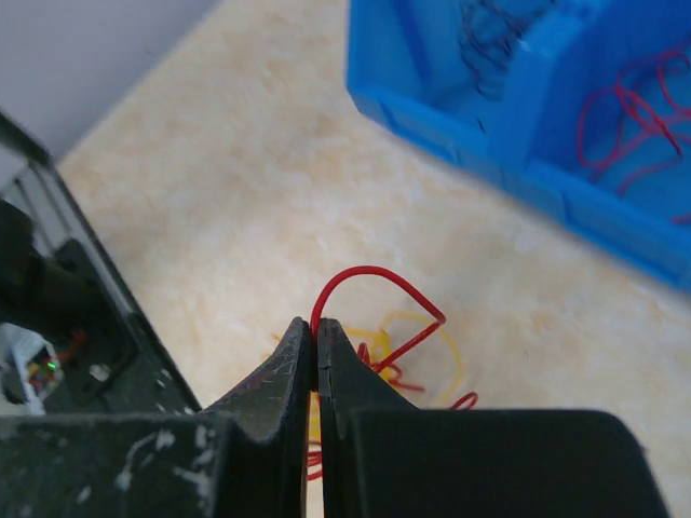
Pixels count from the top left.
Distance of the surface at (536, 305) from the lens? Close to 0.295 m.
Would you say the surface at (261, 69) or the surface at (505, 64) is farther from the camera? That would be the surface at (261, 69).
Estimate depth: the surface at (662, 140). It's about 0.307 m away.
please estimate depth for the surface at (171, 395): It's 0.368 m away.
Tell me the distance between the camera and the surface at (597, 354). Roughly 0.269 m from the viewpoint.
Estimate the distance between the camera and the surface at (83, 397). 0.389 m.
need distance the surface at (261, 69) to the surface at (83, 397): They're about 0.381 m apart.
